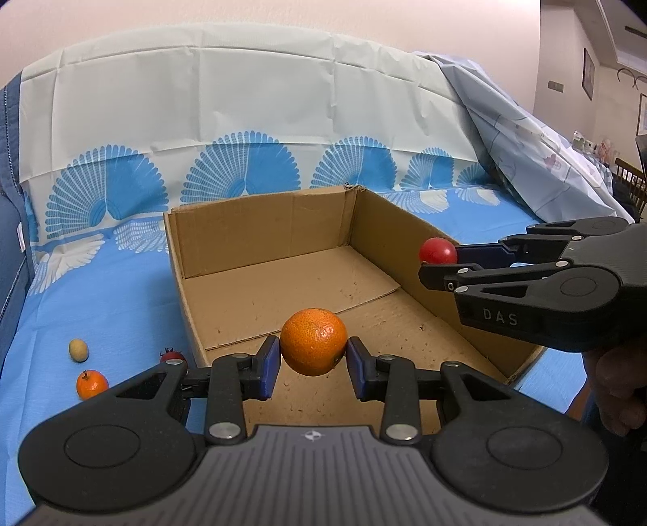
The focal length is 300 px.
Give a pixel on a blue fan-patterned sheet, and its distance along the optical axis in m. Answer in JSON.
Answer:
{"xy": [101, 291], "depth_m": 0.375}

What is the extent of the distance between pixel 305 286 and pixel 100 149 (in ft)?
1.550

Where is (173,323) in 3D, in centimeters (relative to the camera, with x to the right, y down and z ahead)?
(-18.3, 6.8, 35.2)

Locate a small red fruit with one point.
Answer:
(172, 356)

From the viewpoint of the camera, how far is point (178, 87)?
0.472 m

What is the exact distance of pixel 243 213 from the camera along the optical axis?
37.2cm

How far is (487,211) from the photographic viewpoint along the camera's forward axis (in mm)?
797

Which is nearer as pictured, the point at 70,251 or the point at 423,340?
the point at 423,340

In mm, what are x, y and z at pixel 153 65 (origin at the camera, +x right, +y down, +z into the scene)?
(-321, -403, 426)

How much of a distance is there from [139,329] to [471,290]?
36.7 cm

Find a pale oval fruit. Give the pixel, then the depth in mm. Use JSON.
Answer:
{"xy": [78, 349], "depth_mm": 265}

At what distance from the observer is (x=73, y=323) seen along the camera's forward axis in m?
0.314

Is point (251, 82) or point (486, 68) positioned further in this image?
point (486, 68)

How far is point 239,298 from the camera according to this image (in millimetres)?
364

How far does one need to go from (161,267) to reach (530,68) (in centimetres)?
220.7

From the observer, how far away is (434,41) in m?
0.847

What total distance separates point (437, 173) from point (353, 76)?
0.433 meters

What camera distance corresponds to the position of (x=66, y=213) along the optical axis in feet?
1.413

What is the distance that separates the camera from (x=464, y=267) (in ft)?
0.572

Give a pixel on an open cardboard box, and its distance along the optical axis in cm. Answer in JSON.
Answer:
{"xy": [259, 239], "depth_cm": 40.6}

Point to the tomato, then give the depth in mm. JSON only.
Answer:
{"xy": [438, 251], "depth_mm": 214}

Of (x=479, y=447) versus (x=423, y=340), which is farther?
(x=423, y=340)
